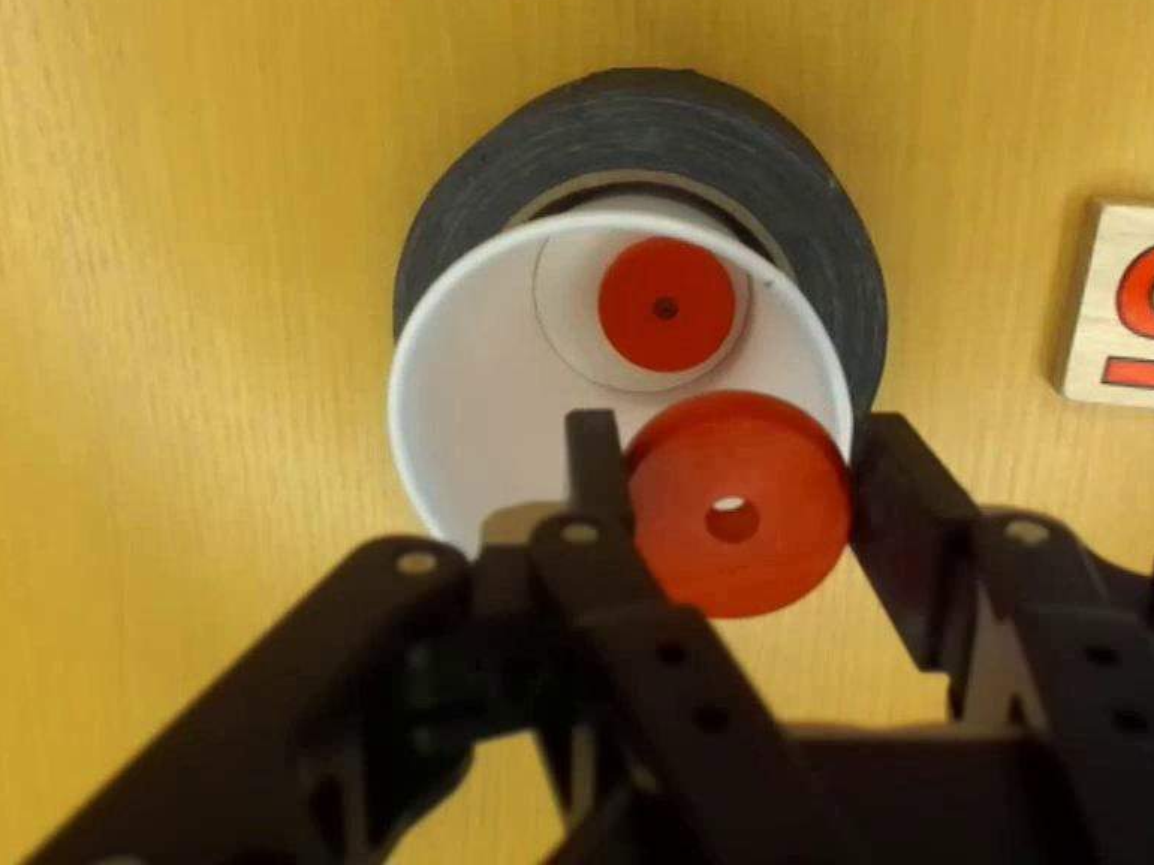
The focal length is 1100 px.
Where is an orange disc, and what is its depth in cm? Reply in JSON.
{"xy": [665, 298], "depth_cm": 26.6}
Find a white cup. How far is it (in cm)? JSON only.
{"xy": [506, 361], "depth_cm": 25.4}
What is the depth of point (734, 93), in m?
0.273
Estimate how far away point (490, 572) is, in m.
0.126
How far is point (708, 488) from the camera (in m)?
0.166
